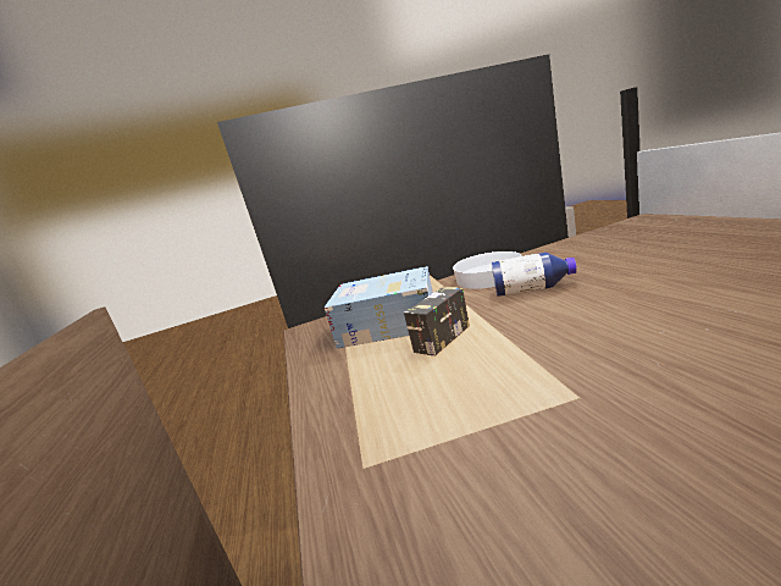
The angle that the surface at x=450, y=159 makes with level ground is 90 deg.
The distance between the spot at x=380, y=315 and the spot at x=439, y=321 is 123 mm.
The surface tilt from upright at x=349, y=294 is 90 deg.
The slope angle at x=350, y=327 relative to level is 90 deg.
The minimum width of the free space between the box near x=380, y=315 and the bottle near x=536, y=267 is 119 mm.
